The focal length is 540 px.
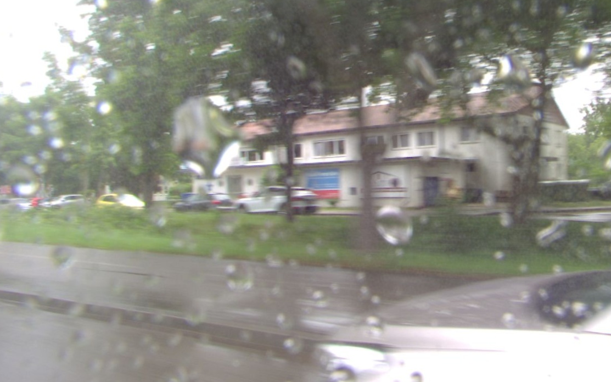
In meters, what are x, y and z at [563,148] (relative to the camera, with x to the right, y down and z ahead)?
(22.74, -3.63, 45.06)

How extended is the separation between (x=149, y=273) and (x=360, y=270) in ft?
12.4

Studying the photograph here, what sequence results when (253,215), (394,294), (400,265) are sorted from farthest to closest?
1. (253,215)
2. (400,265)
3. (394,294)

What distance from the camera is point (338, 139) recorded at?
4838cm

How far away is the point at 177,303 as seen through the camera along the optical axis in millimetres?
7330

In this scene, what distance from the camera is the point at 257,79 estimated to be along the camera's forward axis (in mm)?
12700

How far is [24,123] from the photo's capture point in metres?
35.9

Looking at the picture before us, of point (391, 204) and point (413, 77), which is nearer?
point (413, 77)

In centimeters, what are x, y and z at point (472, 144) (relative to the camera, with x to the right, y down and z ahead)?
(1259, -339, 3945)

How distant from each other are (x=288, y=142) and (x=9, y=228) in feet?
32.6

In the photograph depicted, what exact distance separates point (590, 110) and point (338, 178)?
16716 millimetres

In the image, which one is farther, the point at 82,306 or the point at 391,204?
the point at 391,204

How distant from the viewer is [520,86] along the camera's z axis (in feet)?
76.8

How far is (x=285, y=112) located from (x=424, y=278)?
6.79 meters

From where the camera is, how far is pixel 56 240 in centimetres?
1693

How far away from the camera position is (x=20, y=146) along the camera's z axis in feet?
114

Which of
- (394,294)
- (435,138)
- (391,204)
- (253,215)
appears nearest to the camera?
(394,294)

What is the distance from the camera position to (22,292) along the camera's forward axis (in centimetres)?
927

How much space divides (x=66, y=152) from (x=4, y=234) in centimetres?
1876

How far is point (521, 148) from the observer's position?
15466mm

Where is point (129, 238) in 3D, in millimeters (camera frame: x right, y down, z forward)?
(-4629, 1247, 15258)

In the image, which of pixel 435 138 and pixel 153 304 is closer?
pixel 153 304

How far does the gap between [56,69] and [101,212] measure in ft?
37.0
